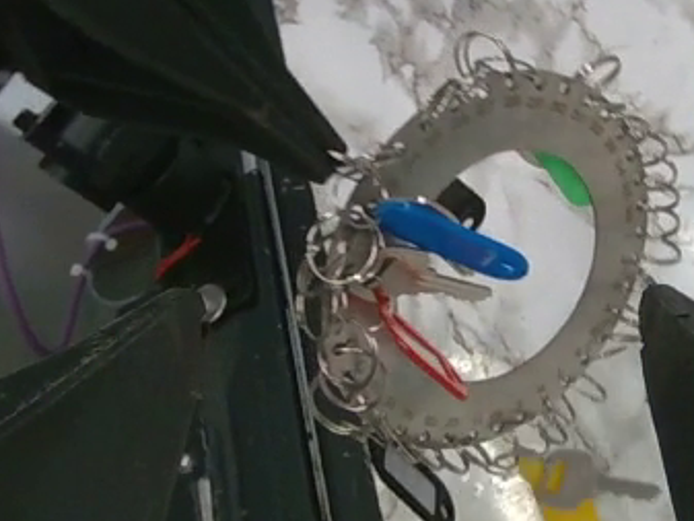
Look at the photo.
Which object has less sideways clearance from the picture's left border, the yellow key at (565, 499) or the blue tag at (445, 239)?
the blue tag
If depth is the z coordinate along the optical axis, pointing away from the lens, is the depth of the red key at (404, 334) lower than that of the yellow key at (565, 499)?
yes
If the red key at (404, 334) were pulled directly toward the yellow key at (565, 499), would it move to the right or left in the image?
right
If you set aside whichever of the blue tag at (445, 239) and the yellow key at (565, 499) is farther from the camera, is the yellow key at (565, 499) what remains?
no
